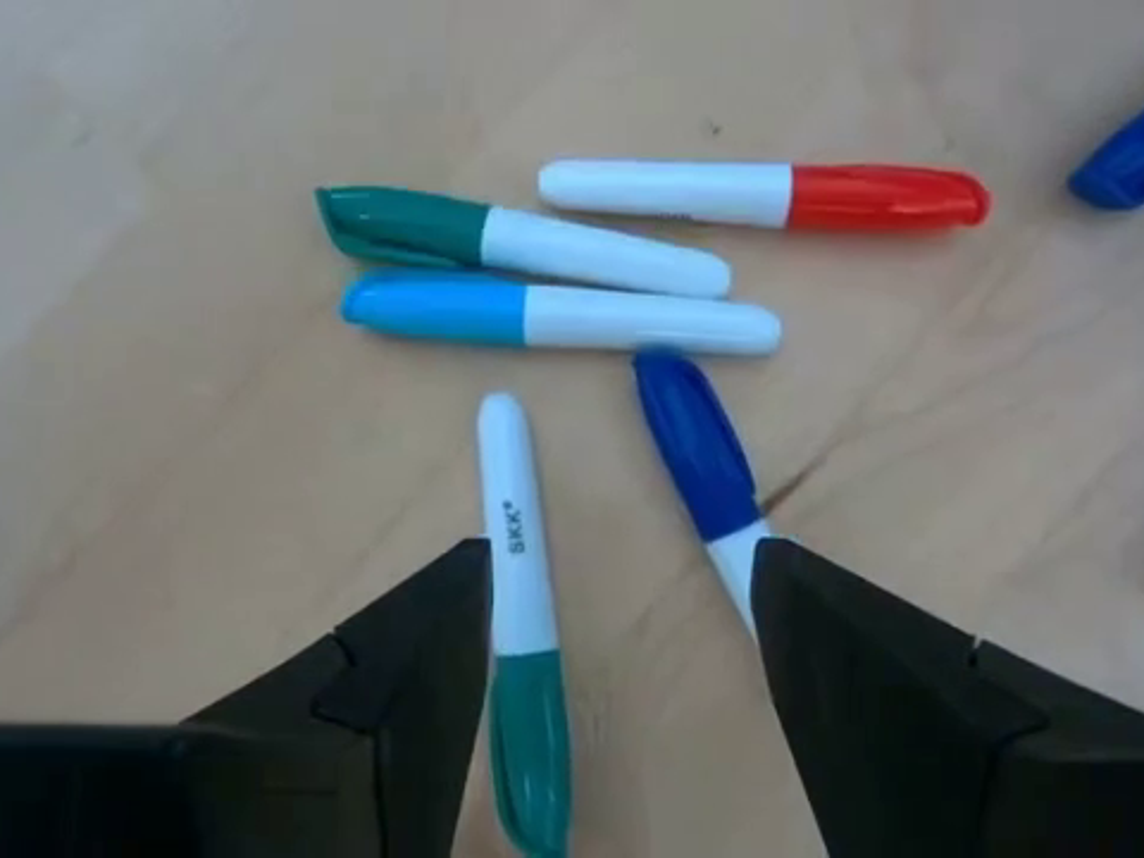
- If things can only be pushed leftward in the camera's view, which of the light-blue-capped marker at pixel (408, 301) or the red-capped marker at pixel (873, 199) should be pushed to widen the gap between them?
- the light-blue-capped marker
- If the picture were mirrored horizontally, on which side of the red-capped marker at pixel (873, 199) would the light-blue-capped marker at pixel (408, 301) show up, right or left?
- right
